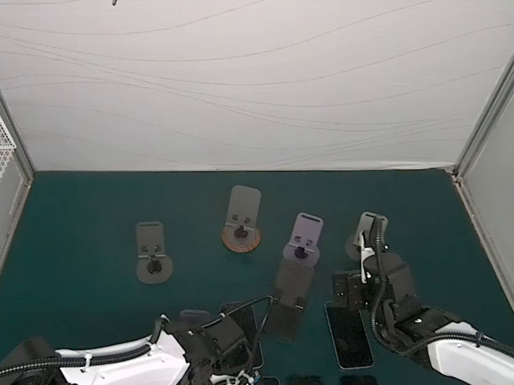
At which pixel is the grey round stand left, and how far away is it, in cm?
(154, 267), 105.9 cm
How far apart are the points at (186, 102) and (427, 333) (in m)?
0.759
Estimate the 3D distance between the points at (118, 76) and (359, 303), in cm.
72.7
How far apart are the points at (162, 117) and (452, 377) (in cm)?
85.1
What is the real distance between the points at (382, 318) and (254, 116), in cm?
64.7
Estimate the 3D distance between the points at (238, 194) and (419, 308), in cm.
46.8
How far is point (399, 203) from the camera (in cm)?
118.5
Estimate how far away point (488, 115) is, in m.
1.125
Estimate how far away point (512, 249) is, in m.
1.115
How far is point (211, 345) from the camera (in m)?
0.690
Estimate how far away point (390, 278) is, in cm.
66.5
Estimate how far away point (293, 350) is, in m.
0.922
